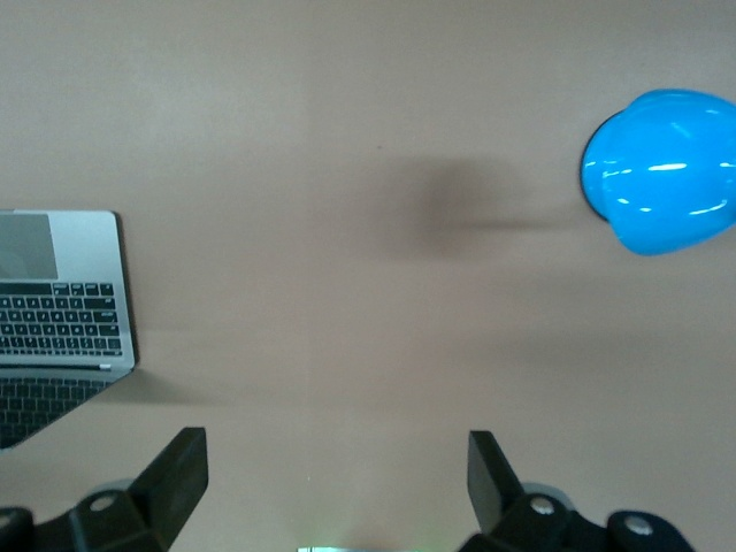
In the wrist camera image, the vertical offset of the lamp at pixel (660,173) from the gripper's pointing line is 11 cm up.
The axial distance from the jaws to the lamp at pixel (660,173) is 14 cm.
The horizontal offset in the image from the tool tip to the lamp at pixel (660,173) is 20 cm right.
